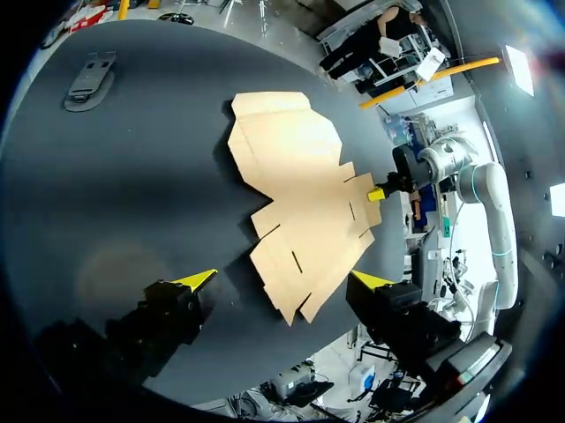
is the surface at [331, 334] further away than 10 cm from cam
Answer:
yes
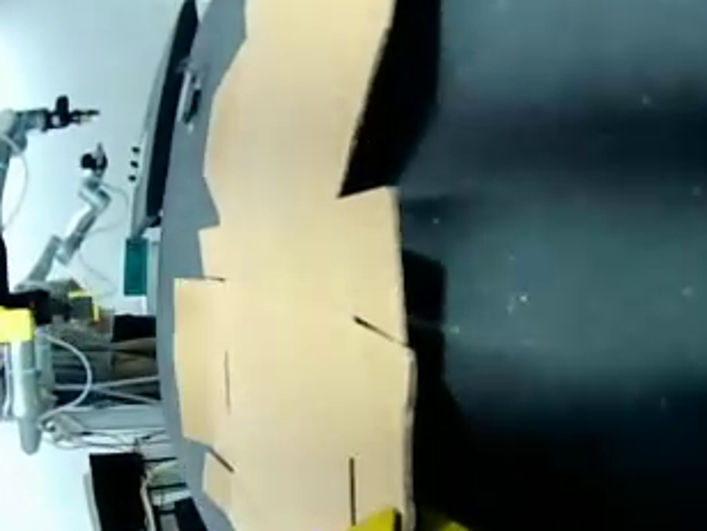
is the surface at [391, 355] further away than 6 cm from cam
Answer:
yes
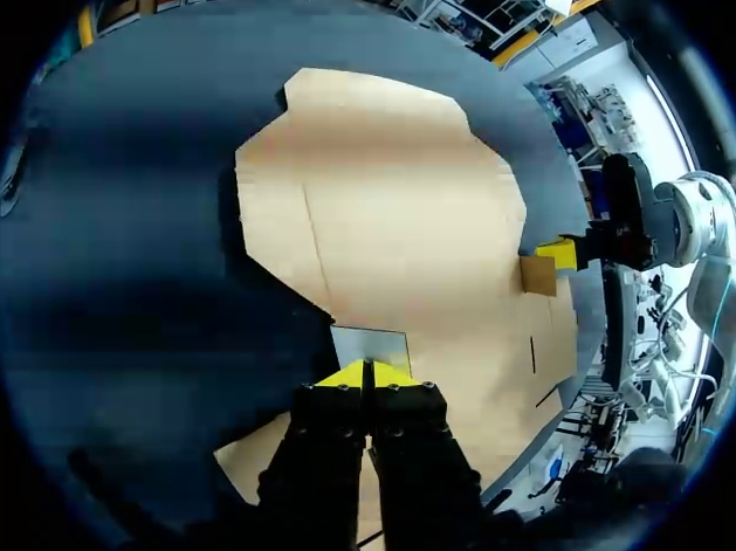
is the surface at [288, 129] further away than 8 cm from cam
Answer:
yes
